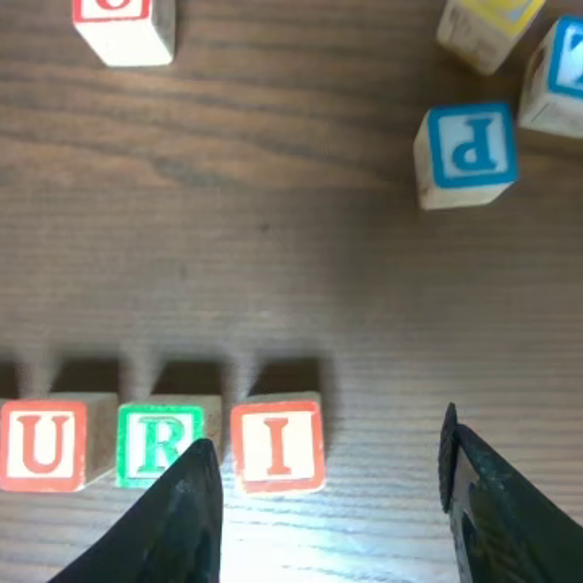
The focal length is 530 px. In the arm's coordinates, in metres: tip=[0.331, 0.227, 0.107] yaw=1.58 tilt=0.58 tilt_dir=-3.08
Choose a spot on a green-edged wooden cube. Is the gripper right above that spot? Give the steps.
Green-edged wooden cube: at (164, 421)
Spot straight below the gripper: (327, 428)
Offset right in the image: about -0.056 m
Offset up in the image: about 0.003 m
Image right, in the arm's axes = (cos(yaw), sin(yaw)) = (cos(1.58), sin(1.58)) = (-0.009, 1.000)
Image up, in the arm's axes = (-sin(yaw), cos(yaw)) = (-1.000, -0.009)
Move = offset right * image right + offset up * image up = -0.056 * (-0.009, 1.000) + 0.003 * (-1.000, -0.009) = (-0.002, -0.056) m
New position = tip + move = (0.331, 0.227) + (-0.002, -0.056) = (0.329, 0.171) m
Length of the move = sqrt((-0.002)^2 + (-0.056)^2) = 0.056 m
Lined up (within 0.02 m)? 0.056 >= 0.02, so no
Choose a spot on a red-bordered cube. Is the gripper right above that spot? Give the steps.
Red-bordered cube: at (276, 421)
Spot straight below the gripper: (327, 428)
Offset right in the image: about -0.017 m
Offset up in the image: about 0.003 m
Image right, in the arm's axes = (cos(yaw), sin(yaw)) = (cos(1.58), sin(1.58)) = (-0.009, 1.000)
Image up, in the arm's axes = (-sin(yaw), cos(yaw)) = (-1.000, -0.009)
Move = offset right * image right + offset up * image up = -0.017 * (-0.009, 1.000) + 0.003 * (-1.000, -0.009) = (-0.003, -0.017) m
New position = tip + move = (0.331, 0.227) + (-0.003, -0.017) = (0.328, 0.210) m
Length of the move = sqrt((-0.003)^2 + (-0.017)^2) = 0.017 m
Lined up (within 0.02 m)? 0.017 < 0.02, so yes
